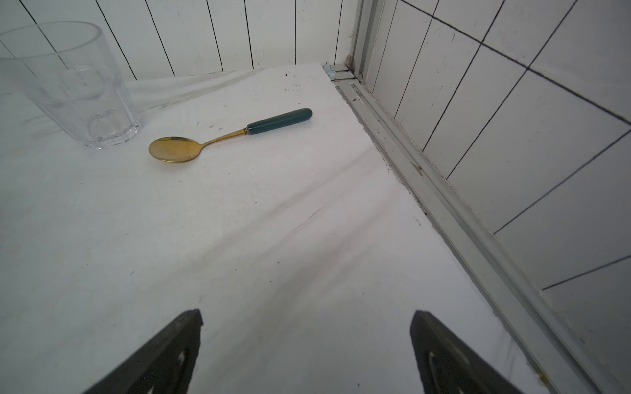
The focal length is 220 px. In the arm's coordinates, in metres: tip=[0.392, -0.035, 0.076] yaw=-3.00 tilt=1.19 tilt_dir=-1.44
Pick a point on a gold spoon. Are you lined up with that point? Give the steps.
Gold spoon: pixel (174, 149)
Where the gripper would land if lowered vertically: (306, 349)
Error right in the picture ~ -0.143 m
Error up in the picture ~ 0.162 m
Picture right, in the arm's axes = (cos(yaw), sin(yaw)) = (cos(-3.00), sin(-3.00)) = (-0.990, -0.141)
Picture up, in the arm's axes = (-sin(yaw), cos(yaw)) = (0.141, -0.990)
Move = error right * picture right + error up * picture up = -0.143 * (-0.990, -0.141) + 0.162 * (0.141, -0.990) = (0.164, -0.140) m
Target = tip + move = (0.392, -0.035) + (0.164, -0.140) = (0.556, -0.175) m
Length of the move = sqrt(0.164**2 + (-0.140)**2) = 0.216 m
Lined up (within 0.02 m)? 0.216 >= 0.02, so no
